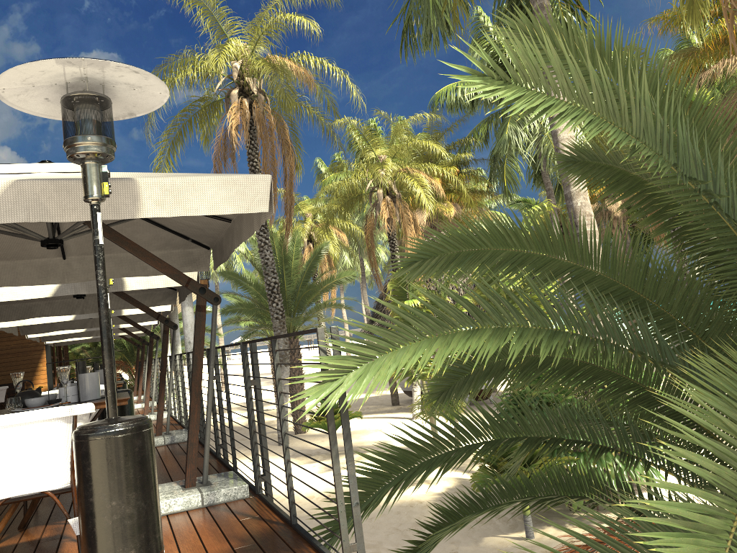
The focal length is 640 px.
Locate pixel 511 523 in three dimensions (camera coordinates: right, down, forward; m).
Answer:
(1.97, 3.58, 8.80)

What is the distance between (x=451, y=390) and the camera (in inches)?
180

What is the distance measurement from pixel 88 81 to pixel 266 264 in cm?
1523

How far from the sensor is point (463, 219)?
150 inches

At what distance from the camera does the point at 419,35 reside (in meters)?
13.1

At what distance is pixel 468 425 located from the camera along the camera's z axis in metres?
3.22

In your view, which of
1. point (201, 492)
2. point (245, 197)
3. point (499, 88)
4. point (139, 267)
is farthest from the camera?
point (139, 267)

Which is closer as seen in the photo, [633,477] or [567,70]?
[567,70]

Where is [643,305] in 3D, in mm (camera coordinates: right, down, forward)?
(1443, 217, 3346)

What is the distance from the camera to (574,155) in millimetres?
4620

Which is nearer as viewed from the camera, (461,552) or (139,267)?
(139,267)

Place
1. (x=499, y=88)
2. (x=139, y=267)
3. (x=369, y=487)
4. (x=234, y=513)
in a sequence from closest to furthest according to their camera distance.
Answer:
(x=499, y=88) < (x=369, y=487) < (x=234, y=513) < (x=139, y=267)

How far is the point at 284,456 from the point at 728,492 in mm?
2353

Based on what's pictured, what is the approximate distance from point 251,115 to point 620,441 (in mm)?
16806

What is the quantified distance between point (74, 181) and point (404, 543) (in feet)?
23.1

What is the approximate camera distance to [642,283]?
3409 millimetres

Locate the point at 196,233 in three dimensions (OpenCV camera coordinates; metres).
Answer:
(-1.41, -0.25, 5.22)

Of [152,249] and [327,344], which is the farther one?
[327,344]

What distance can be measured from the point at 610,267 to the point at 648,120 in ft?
3.89

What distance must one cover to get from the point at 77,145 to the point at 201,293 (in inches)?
74.4

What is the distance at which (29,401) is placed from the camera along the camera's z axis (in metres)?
3.70

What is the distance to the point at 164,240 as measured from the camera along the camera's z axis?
538 cm

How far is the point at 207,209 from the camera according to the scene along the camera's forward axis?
3356mm
